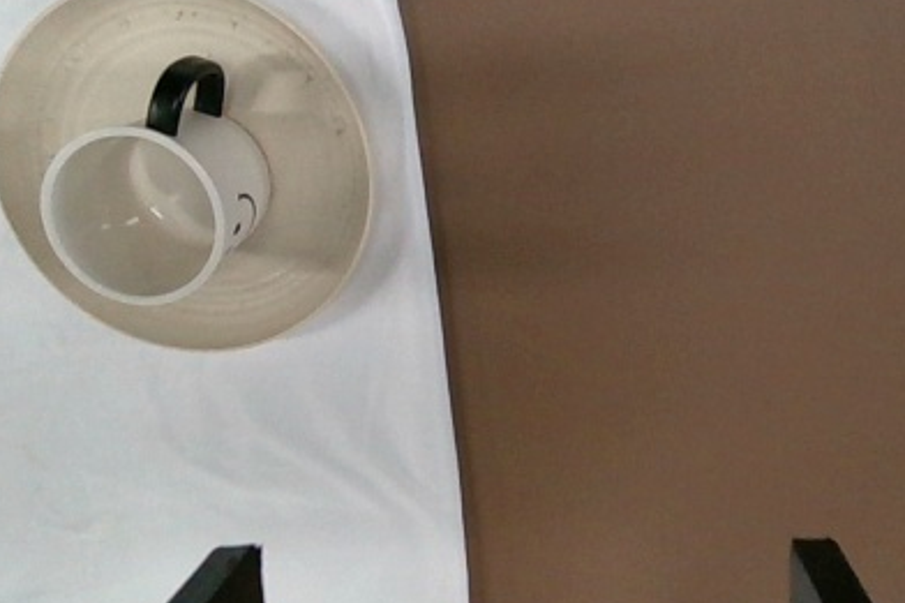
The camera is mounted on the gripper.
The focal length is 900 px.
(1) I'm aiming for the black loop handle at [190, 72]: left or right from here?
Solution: Hmm, left.
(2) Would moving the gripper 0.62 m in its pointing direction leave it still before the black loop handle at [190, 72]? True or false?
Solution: False
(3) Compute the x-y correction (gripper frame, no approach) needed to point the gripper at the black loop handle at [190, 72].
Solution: Move 0.197 m left and 0.108 m up.
